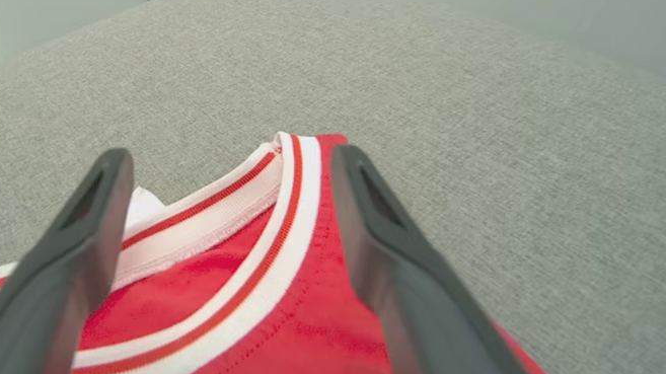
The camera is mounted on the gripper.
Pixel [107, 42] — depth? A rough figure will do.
Maybe 36 cm.

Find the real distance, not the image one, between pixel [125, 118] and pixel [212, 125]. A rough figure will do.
6 cm

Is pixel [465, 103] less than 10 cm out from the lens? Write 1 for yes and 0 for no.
0

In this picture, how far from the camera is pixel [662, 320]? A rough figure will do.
Maybe 20 cm.

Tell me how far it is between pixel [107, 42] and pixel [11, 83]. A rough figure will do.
My estimate is 8 cm.

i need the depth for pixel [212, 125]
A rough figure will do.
27 cm, roughly.

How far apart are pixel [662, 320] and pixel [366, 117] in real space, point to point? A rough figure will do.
14 cm or so.

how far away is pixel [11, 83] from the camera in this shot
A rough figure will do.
32 cm, roughly.

